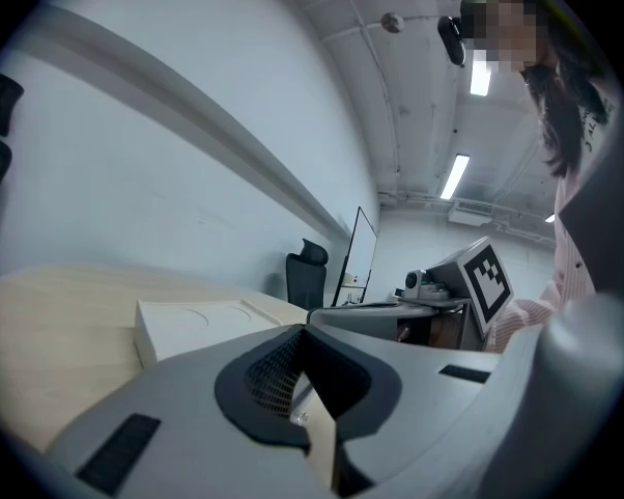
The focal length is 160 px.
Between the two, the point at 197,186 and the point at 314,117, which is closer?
the point at 197,186

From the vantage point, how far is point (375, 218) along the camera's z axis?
3.354 meters

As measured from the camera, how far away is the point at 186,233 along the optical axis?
1.962ft

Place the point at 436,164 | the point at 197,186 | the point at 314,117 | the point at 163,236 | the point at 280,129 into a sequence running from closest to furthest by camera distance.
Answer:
the point at 163,236, the point at 197,186, the point at 280,129, the point at 314,117, the point at 436,164

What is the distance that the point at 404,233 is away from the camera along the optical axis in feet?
11.520

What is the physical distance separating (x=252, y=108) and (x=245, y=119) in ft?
0.289

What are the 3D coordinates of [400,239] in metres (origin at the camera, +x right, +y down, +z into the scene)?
(2.150, -0.240, 3.537)

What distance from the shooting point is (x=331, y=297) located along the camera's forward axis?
221.1cm

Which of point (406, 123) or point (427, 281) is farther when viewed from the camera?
point (406, 123)

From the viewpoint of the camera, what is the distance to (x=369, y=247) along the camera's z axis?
7.148 ft

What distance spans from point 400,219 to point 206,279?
4128 millimetres

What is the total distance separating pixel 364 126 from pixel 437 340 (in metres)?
2.671

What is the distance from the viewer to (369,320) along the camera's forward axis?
115mm

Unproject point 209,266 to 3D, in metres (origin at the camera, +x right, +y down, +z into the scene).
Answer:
(-0.537, 0.091, 0.732)

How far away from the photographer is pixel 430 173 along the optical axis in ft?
7.934

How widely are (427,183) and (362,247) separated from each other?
2.347 m

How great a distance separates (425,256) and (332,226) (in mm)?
2801

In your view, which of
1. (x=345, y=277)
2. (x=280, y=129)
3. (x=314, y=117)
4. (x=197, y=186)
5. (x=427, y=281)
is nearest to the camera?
(x=427, y=281)

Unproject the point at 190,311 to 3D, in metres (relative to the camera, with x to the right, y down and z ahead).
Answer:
(-0.216, 0.114, 0.226)

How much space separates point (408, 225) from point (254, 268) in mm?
3794

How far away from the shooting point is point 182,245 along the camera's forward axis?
594 millimetres

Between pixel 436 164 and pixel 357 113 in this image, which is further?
pixel 436 164

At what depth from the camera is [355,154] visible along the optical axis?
70.44 inches
